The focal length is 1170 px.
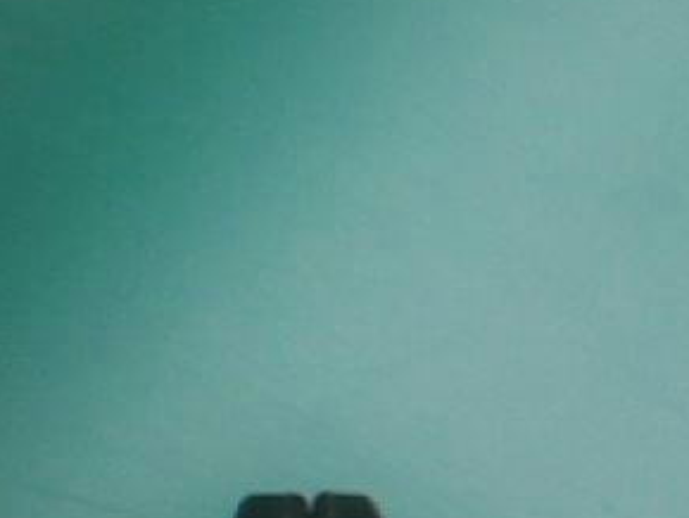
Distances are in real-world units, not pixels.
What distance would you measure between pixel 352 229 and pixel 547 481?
82 mm

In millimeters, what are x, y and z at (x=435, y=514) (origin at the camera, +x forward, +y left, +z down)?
(298, -23, 65)

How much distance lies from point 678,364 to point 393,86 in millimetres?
105

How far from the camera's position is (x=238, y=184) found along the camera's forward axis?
0.310 meters

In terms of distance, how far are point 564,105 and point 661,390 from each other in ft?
0.263

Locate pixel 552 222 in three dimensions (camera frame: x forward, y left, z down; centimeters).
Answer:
(31.5, -5.5, -1.0)

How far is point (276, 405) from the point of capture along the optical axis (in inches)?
11.78

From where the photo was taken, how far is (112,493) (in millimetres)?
292

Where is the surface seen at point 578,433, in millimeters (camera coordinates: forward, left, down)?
(305, -60, 45)

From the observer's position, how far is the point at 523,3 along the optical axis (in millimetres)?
327

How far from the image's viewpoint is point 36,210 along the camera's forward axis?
0.304 meters

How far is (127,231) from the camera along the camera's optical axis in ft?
1.001

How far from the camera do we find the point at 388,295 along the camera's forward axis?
1.009 feet

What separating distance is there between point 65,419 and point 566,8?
0.175m

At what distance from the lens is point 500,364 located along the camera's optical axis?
1.005ft

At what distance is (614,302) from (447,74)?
76mm

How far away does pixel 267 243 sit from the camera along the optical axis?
308 mm

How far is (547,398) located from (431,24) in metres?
0.106
